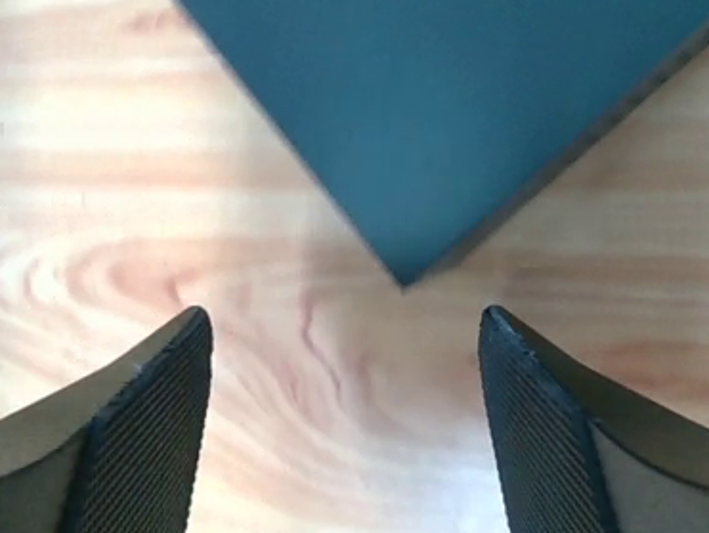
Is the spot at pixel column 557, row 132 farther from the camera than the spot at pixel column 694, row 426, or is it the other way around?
The spot at pixel column 557, row 132.

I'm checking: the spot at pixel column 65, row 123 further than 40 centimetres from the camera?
No.

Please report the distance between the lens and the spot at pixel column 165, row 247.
19.1 centimetres.

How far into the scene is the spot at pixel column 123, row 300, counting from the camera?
20.1 centimetres.

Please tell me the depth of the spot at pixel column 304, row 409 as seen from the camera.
17.8 centimetres.

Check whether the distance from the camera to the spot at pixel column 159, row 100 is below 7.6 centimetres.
No.

